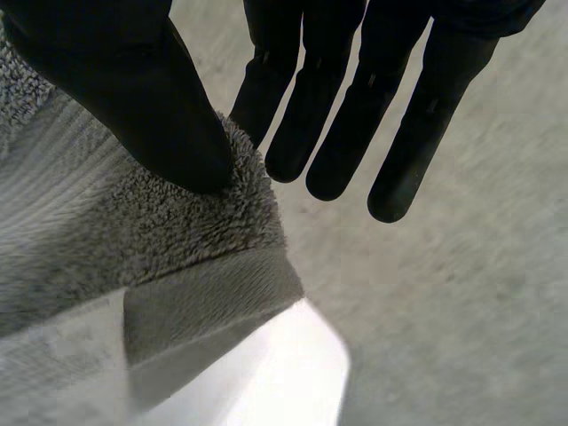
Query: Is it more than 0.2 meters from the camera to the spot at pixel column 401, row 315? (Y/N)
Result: Y
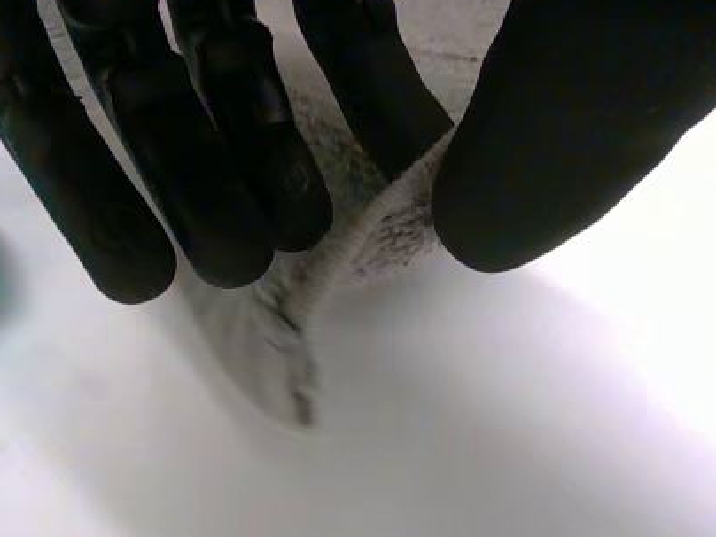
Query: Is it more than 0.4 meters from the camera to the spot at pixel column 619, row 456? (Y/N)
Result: N
